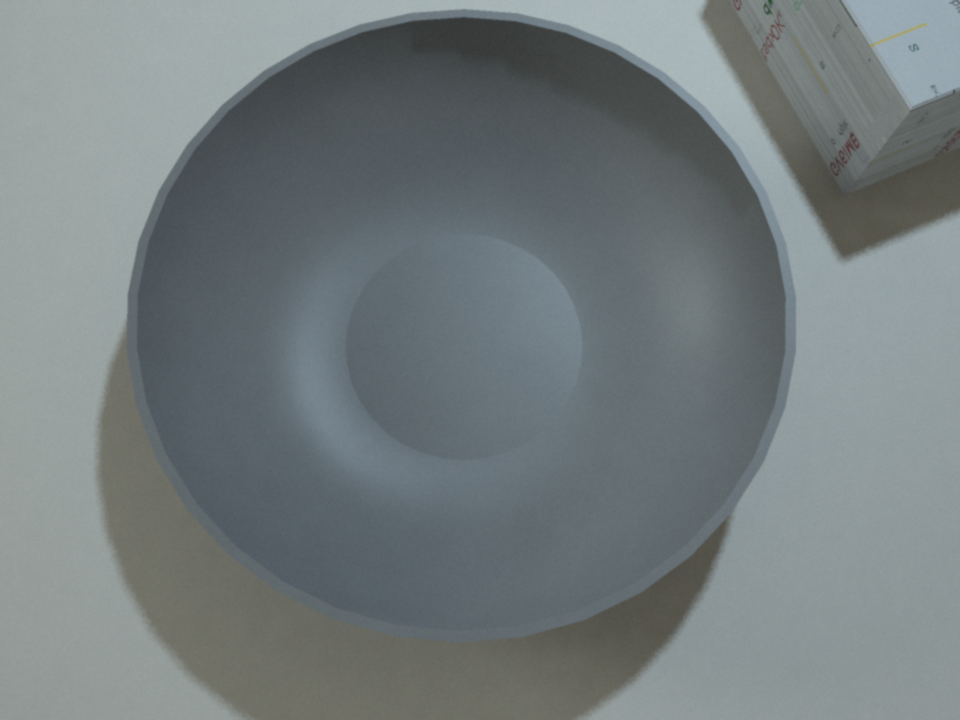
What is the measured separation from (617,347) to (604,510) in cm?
5.8

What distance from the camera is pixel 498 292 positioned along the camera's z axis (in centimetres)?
34.8

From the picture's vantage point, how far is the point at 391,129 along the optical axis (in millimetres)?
349

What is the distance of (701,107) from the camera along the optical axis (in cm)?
31.7

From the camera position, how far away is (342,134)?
0.344 meters

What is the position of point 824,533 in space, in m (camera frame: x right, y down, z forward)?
(0.112, 0.056, 0.328)

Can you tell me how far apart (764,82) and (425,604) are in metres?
0.229

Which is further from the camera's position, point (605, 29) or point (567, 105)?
point (605, 29)

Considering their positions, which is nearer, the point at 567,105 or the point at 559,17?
the point at 567,105

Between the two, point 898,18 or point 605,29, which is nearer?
point 898,18

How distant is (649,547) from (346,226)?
15.1 cm

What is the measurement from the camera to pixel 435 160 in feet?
1.162

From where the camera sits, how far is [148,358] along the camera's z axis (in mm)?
298

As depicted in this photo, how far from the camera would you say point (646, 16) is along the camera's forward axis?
1.262ft

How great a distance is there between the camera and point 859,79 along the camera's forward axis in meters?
0.325

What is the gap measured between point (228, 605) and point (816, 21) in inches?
10.65

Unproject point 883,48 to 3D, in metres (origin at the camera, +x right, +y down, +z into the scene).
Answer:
(0.124, -0.096, 0.312)
